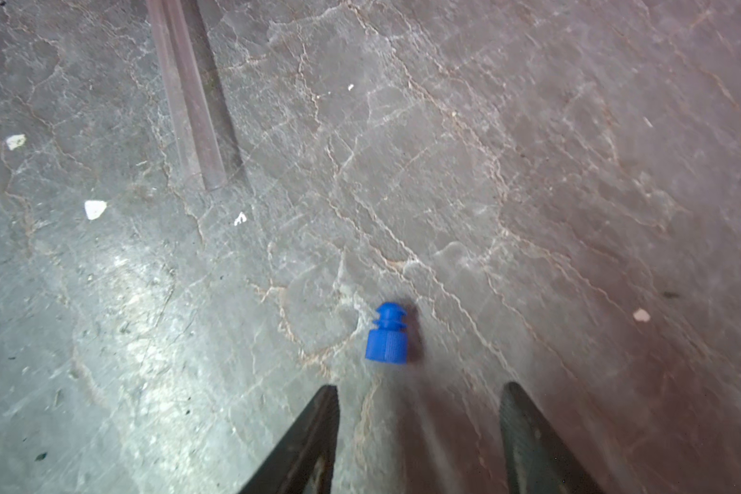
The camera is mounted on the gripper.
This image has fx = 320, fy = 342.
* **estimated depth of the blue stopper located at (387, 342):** 11.8 cm
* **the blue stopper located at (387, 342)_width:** 1.3 cm
